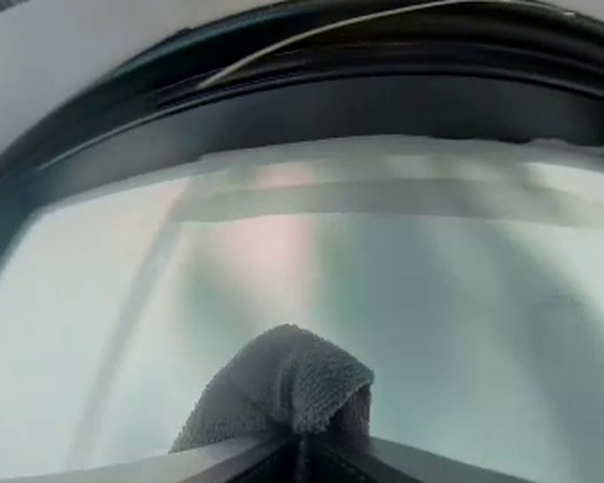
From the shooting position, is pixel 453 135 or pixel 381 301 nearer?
pixel 381 301

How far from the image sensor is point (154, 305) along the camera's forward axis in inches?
6.82

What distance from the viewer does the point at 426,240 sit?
0.16 m

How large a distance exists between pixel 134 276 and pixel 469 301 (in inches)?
9.21

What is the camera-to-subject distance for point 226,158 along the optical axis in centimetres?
26.9

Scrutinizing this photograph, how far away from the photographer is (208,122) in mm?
241

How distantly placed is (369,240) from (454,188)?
79 mm

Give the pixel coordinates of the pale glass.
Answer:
(508, 313)

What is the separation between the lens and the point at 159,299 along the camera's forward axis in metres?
0.18

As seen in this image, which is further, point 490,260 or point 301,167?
point 301,167

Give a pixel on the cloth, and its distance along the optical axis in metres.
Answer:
[285, 383], 0.098 metres

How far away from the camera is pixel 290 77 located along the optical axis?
0.19 meters

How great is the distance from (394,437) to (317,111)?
0.24 m

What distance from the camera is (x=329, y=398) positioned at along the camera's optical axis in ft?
0.30

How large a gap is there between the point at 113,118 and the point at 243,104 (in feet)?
0.43

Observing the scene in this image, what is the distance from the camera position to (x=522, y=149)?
7.75 inches

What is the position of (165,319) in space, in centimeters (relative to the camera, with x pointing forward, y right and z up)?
(16.4, -9.1, -4.9)

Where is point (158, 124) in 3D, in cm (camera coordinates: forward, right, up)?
(23.9, -13.4, 11.4)
